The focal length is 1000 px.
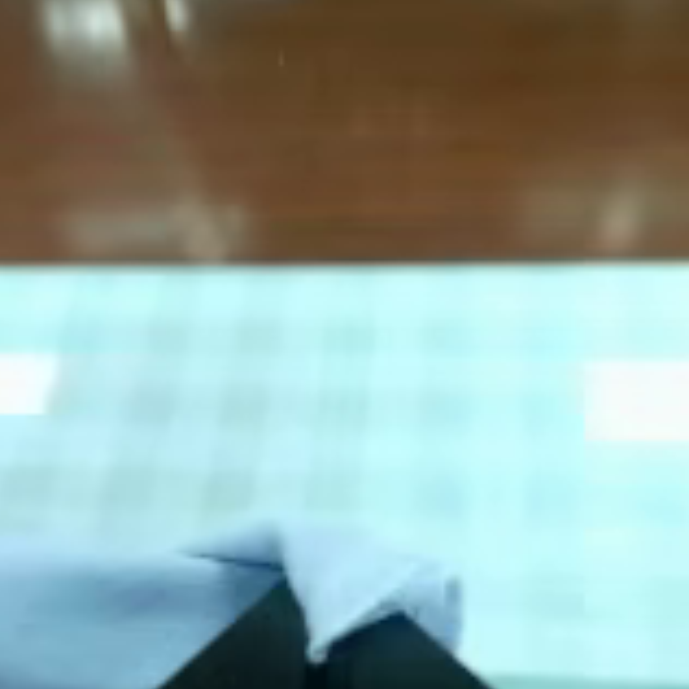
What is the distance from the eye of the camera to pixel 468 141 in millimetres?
901

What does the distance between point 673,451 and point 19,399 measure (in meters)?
0.45

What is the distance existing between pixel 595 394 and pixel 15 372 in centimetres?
41.5

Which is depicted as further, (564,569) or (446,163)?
(446,163)

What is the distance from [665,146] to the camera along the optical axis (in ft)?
2.88

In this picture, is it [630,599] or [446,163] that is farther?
[446,163]

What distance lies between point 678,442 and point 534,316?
0.458 feet

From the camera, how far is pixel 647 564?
0.59 m

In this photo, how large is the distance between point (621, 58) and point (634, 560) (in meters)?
0.55

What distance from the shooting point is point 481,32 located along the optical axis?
1011 mm

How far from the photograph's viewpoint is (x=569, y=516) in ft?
2.02

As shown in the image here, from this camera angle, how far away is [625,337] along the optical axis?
708 millimetres

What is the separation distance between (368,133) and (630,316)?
1.052ft

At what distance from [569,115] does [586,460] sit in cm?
39.1

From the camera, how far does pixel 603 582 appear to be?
1.927ft

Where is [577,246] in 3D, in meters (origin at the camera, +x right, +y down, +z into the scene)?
(0.184, -0.077, 0.803)

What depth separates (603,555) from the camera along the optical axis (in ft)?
1.96

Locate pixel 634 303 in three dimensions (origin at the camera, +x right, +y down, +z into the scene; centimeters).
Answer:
(20.7, -2.9, 72.6)

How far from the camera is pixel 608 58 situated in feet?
3.17

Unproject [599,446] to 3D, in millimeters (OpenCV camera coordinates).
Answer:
(165, 67, 650)
